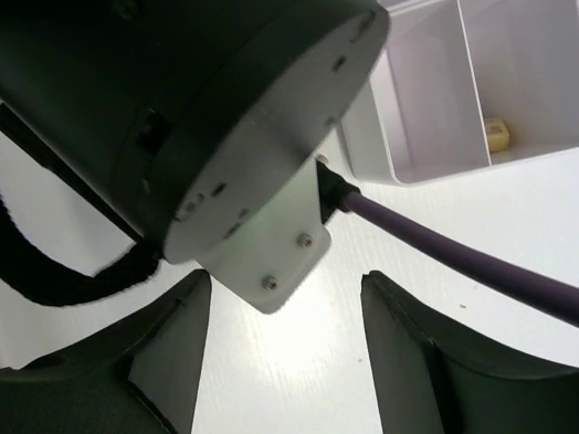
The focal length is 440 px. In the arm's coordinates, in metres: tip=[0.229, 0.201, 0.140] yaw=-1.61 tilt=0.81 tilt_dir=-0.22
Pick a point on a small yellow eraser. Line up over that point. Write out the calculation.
Small yellow eraser: pixel (497, 130)
Where the gripper would land: (281, 277)
Offset right in the image ≈ 0.156 m
Offset up in the image ≈ 0.068 m
Image right, in the arm's axes = (cos(yaw), sin(yaw)) = (cos(-1.61), sin(-1.61)) = (-0.039, -0.999)
Image up, in the arm's axes = (-sin(yaw), cos(yaw)) = (0.999, -0.039)
Move = offset right · image right + offset up · image up = 0.156 · (-0.039, -0.999) + 0.068 · (0.999, -0.039) = (0.062, -0.158) m
New position = tip + move = (0.229, 0.201) + (0.062, -0.158) = (0.291, 0.043) m
Distance to move = √(0.062² + (-0.158)²) = 0.170 m
Lined up to begin with (within 0.02 m)? 0.170 ≥ 0.02, so no
